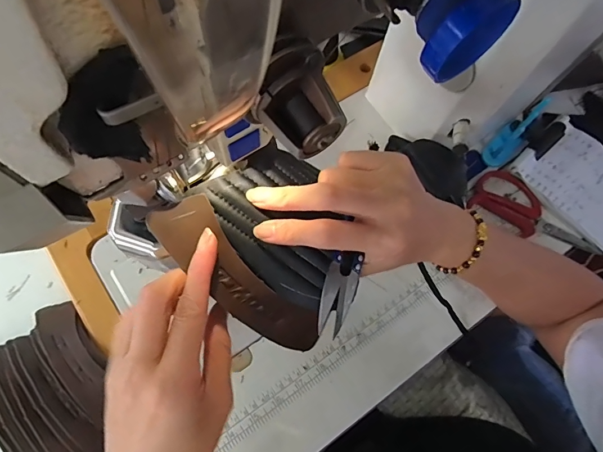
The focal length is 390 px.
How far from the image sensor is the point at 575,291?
33.1cm

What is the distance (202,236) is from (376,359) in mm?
234

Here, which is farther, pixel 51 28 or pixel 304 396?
pixel 304 396

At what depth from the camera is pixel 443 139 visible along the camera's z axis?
41.9 cm

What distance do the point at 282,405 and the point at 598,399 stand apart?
24.9cm

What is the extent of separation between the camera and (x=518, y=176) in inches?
17.10

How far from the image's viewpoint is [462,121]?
382 mm

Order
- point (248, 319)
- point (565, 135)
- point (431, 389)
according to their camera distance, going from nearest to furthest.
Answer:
point (248, 319) < point (565, 135) < point (431, 389)

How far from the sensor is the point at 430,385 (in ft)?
1.684

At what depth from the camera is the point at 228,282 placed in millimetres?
238

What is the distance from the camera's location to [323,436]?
348mm

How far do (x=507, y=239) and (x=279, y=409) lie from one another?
0.842 ft

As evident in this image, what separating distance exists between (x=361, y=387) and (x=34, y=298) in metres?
0.344

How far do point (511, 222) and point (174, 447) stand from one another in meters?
0.395

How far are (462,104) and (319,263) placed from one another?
0.751 feet

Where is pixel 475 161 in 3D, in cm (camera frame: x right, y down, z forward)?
(20.8, -7.8, 46.2)

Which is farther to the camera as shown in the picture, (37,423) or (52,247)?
(52,247)

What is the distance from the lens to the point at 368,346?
380 millimetres

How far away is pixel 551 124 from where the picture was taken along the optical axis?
17.83 inches

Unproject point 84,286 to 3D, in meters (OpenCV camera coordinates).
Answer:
(-0.218, 0.062, 0.392)

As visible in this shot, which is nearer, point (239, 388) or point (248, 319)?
point (248, 319)

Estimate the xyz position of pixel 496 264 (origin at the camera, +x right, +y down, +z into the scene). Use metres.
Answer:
(0.162, 0.032, 0.320)

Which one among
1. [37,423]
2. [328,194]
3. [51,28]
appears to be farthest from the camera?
[37,423]
